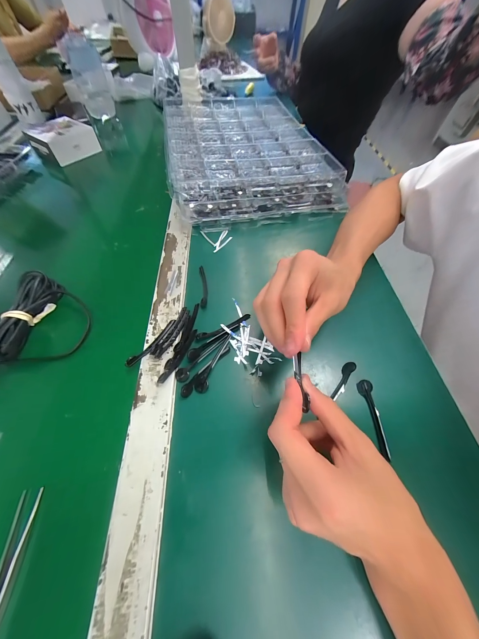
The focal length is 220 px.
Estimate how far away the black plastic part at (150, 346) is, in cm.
26.0
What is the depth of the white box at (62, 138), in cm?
50.6
